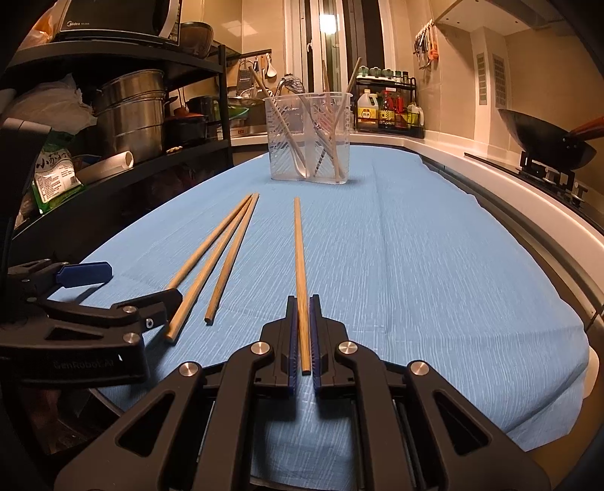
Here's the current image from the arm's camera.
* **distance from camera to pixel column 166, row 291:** 12 centimeters
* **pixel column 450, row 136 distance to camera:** 89 centimeters
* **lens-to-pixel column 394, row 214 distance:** 25 centimeters
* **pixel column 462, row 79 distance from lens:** 71 centimeters
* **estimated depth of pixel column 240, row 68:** 124 centimeters
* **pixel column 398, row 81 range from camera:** 107 centimeters
